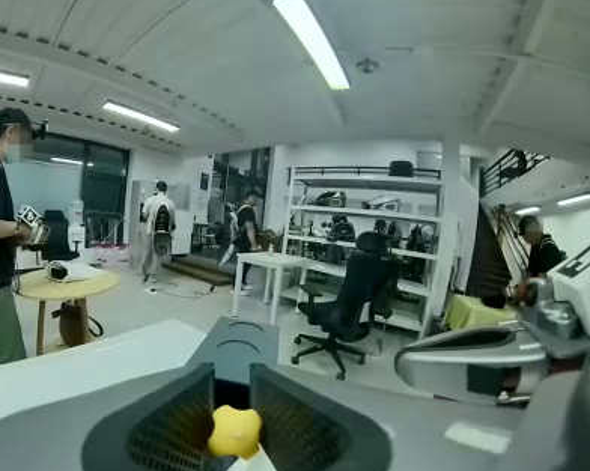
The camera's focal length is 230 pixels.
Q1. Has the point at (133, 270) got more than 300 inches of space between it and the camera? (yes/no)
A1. No

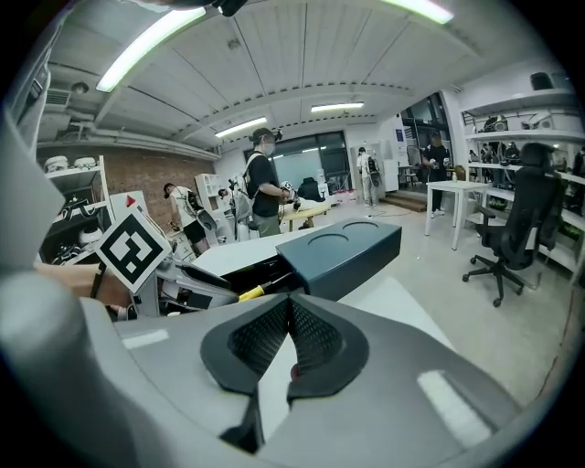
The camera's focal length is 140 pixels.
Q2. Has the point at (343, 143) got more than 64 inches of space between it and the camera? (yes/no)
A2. Yes

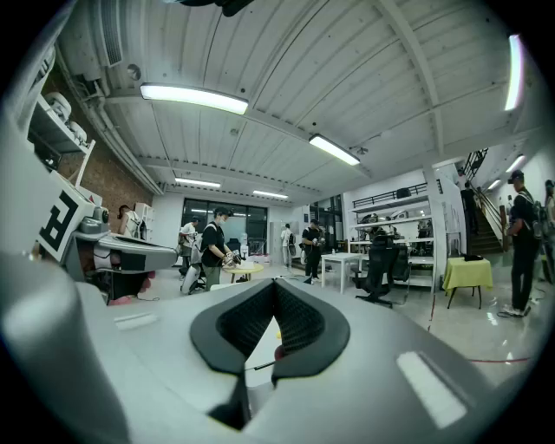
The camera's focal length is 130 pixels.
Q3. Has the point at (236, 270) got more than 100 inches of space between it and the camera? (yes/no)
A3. No

